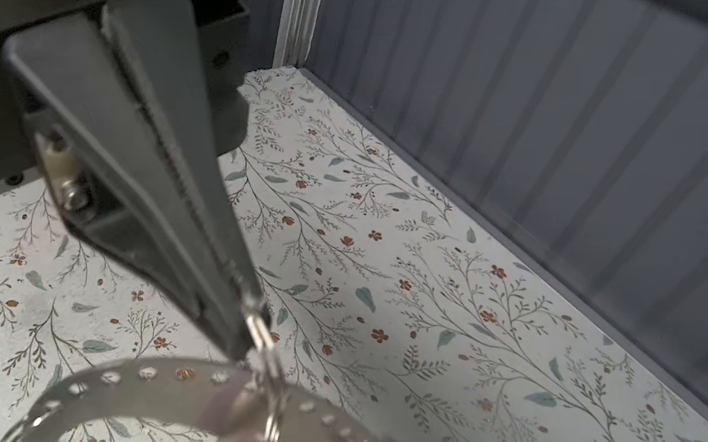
[request] Check: the spot at pixel (386, 410) nearer than 69 centimetres to camera?
[reply] Yes
[request] Is the spot at pixel (473, 403) farther from the camera than the spot at pixel (224, 338), or is it the other way around? Reply in plain English.
[reply] The spot at pixel (473, 403).
[request] depth from camera for the spot at pixel (285, 282)
Round it. Reply in plain English.
[reply] Estimated at 53 centimetres.
[request] Distance of the spot at pixel (263, 119) from camera < 200 centimetres?
[reply] Yes
[request] I'm wondering how far the spot at pixel (455, 427) is from the spot at pixel (703, 1). Round it. Reply in plain English.
[reply] About 42 centimetres.
[request] Is the spot at pixel (703, 1) more than 30 centimetres from where the picture was taken?
[reply] Yes
